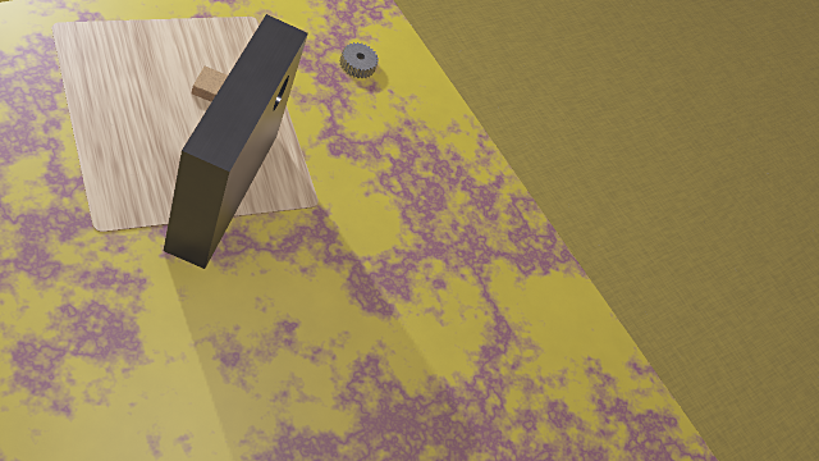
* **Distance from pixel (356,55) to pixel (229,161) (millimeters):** 377
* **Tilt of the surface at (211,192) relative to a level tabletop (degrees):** 90
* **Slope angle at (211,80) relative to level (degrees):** 0
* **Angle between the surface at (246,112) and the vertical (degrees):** 90
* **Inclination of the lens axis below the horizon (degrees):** 52
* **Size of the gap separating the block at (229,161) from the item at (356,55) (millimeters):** 139
